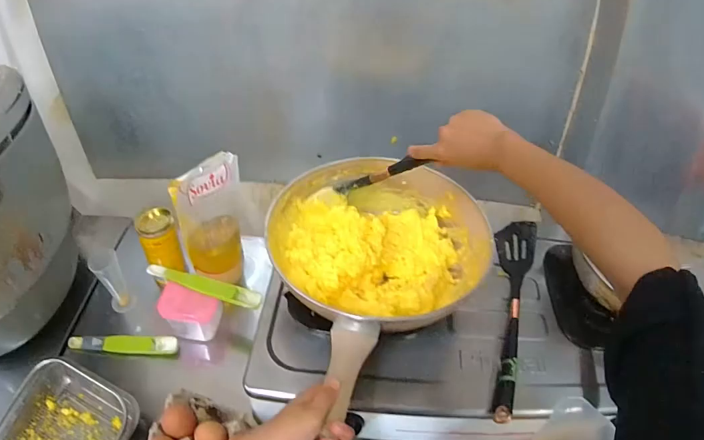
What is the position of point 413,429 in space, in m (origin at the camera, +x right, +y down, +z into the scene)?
(0.089, 0.269, 0.483)

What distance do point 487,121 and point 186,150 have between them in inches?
27.53

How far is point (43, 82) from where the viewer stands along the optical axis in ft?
2.422

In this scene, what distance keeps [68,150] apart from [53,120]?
9.7 cm

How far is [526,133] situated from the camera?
2.600ft

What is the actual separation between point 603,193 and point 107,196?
44.38 inches

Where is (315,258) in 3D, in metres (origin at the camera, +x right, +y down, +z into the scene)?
(-0.050, 0.052, 0.554)

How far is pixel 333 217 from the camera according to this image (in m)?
0.611

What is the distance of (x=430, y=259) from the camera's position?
1.908 ft

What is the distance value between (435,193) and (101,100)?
0.752 m

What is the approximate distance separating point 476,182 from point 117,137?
0.872 m

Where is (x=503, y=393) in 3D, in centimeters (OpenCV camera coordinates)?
(20.5, 21.7, 47.5)

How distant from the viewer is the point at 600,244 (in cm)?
28.5

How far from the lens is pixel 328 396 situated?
0.340 m

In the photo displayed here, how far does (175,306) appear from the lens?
0.597 meters

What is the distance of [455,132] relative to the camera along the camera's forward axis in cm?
45.1

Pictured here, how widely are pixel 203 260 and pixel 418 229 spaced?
1.237ft

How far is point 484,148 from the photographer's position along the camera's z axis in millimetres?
426
